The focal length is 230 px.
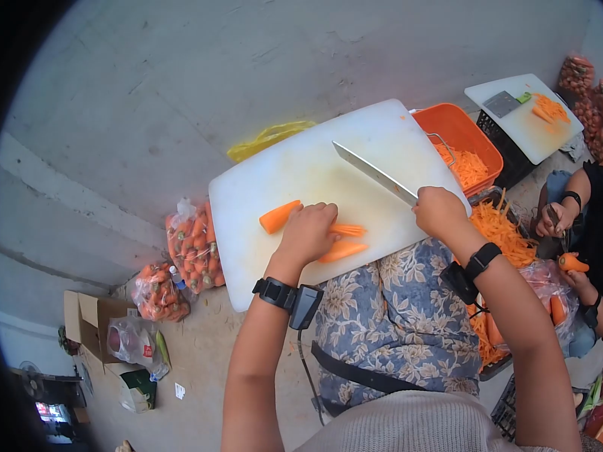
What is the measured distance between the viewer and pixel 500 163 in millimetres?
477

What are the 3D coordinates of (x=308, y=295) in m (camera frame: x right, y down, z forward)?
(0.008, 0.099, 0.323)

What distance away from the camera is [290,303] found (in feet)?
1.090

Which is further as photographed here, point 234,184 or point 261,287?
point 234,184

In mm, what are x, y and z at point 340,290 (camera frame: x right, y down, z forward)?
(75, 125, 431)

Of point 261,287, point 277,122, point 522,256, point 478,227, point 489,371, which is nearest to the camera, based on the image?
point 261,287

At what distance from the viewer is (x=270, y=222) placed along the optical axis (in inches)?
18.57

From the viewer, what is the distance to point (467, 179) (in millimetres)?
596

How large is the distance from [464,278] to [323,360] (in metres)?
0.318

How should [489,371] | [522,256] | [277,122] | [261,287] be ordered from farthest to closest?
[277,122], [522,256], [489,371], [261,287]

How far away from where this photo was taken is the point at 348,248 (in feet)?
1.435

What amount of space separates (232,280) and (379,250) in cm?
32.8

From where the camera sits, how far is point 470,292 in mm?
259

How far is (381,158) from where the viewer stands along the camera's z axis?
1.510 feet

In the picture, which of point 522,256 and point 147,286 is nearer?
point 522,256

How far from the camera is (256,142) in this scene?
2.460 feet

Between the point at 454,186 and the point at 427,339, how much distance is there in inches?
12.34

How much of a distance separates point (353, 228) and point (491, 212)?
48.9 centimetres

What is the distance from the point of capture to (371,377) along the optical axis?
33.8cm

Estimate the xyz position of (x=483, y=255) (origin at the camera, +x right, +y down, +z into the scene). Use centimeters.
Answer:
(23.6, 3.7, 23.3)

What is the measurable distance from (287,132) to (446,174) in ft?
1.687

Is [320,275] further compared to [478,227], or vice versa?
[478,227]

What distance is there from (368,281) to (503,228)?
0.470 metres
